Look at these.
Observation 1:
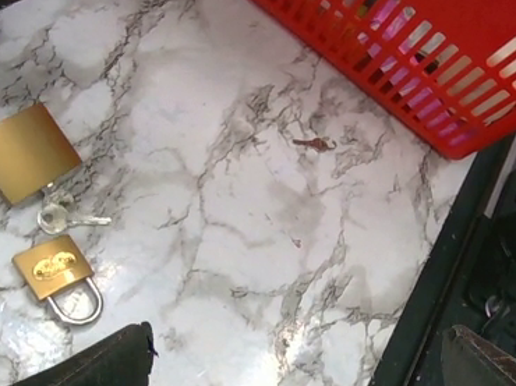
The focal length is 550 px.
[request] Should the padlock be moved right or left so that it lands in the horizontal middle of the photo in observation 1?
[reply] right
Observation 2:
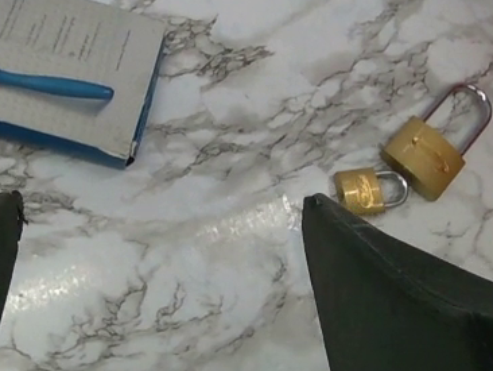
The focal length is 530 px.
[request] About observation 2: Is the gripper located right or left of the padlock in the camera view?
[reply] left
